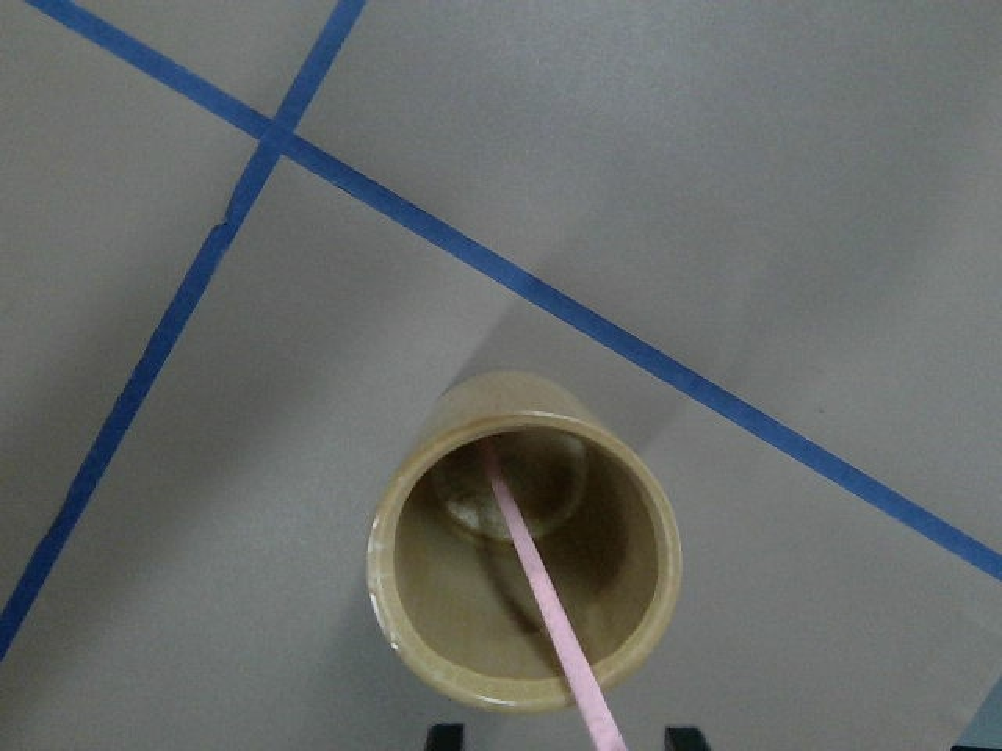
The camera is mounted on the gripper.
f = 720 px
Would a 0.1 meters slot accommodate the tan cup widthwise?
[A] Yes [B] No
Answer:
[A]
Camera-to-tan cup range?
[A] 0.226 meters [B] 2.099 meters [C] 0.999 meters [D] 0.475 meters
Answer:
[A]
